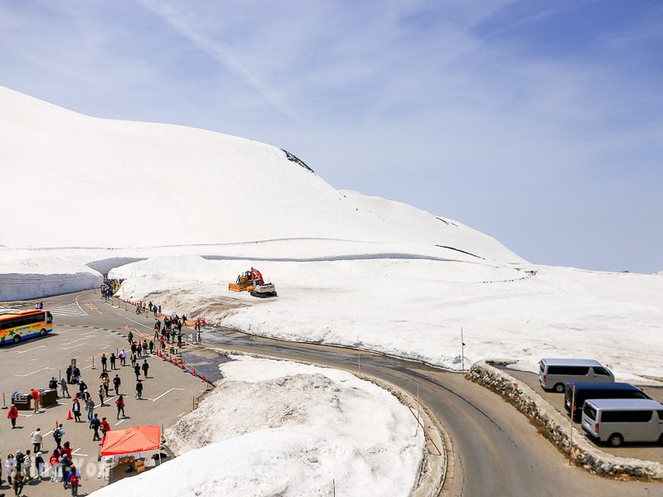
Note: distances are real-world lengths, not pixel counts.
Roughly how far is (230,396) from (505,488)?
43.7 feet

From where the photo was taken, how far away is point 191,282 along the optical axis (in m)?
64.3

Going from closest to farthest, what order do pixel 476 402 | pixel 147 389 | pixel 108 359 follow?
1. pixel 476 402
2. pixel 147 389
3. pixel 108 359

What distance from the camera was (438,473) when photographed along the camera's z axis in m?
15.4

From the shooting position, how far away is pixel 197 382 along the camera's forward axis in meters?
28.9

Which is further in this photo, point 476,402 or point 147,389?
point 147,389

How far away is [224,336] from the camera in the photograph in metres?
40.7

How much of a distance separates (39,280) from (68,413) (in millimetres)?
45945

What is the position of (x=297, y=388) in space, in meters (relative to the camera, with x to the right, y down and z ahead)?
(-1.57, 6.63, 22.84)

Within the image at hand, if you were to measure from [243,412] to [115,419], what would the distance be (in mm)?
6822

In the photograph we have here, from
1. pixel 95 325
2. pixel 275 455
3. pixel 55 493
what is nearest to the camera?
pixel 275 455

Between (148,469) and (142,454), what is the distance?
65 centimetres

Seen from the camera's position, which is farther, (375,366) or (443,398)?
(375,366)

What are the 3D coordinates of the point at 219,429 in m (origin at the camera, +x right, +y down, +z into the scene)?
(-4.75, 7.69, 20.67)

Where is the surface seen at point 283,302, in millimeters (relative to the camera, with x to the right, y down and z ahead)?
(-5004, 5658, 50334)

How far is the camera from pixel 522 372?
26459mm

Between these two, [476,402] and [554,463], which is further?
[476,402]

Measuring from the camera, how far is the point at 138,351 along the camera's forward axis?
33.9 metres

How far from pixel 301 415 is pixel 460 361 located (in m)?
13.4

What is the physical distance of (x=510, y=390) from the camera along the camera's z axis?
23018 millimetres

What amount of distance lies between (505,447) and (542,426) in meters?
2.68

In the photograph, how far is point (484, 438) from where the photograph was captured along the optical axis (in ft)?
60.6

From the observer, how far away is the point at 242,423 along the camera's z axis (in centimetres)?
2051
